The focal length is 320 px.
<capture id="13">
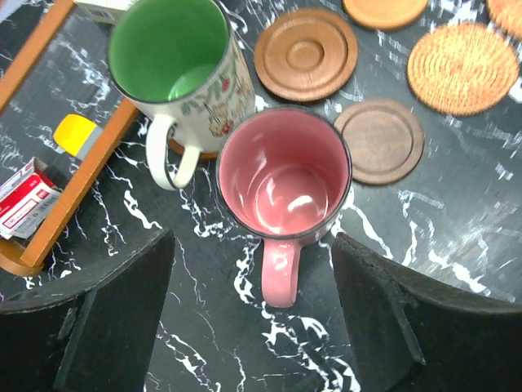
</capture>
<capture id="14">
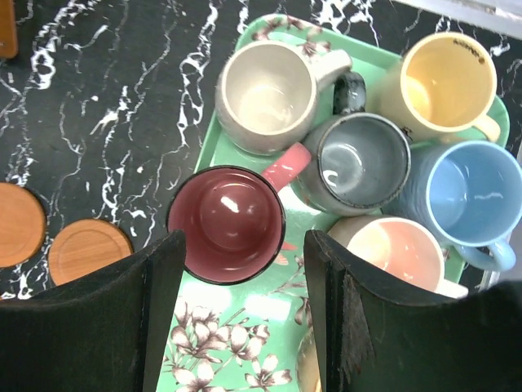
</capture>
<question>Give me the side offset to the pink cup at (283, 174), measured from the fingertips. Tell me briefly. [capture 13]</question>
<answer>Looks like 2.9 centimeters to the right.</answer>
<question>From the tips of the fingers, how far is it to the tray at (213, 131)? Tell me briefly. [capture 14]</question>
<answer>It's 20.9 centimeters.</answer>
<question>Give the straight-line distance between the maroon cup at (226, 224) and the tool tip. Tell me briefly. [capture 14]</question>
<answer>11.0 centimeters from the fingertips.</answer>
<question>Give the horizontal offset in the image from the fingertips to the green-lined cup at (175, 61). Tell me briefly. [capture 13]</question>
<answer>8.0 centimeters to the left.</answer>
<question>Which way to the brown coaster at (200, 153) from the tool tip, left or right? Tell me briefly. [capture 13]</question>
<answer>For the brown coaster at (200, 153), it's left.</answer>
